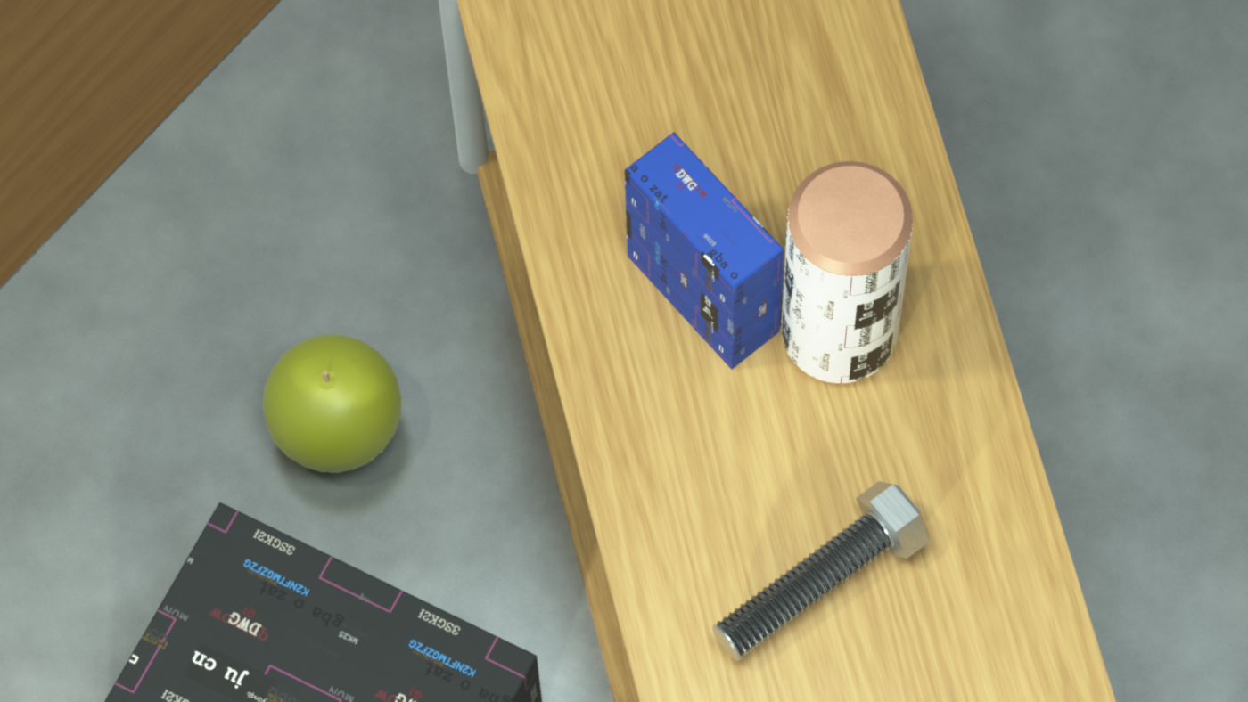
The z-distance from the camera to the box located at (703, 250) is 1.70 metres.
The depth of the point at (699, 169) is 1.72 metres.
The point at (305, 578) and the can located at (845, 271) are 0.34 metres apart.
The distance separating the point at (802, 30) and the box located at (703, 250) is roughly 0.19 metres.
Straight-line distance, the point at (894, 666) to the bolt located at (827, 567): 0.05 metres.
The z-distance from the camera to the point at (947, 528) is 1.76 metres.
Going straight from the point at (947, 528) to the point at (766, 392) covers 0.10 metres.
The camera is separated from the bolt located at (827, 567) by 1.72 metres.
